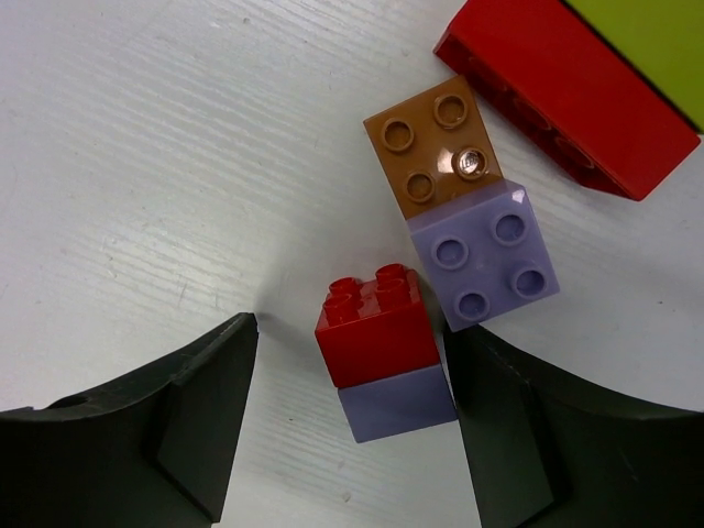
what's the real distance the long red brick at column 560, row 99 to the lilac brick at column 399, row 403
No need to be exact. Write numbers in words.
Answer:
eighty-nine millimetres
The green brick at column 649, row 44 and the orange-brown brick at column 433, row 146: which one is nearer to the camera?
Answer:
the green brick
how long is the lilac brick at column 399, row 403 actually, not in the image
No need to be exact. Write numbers in words.
Answer:
thirty-one millimetres
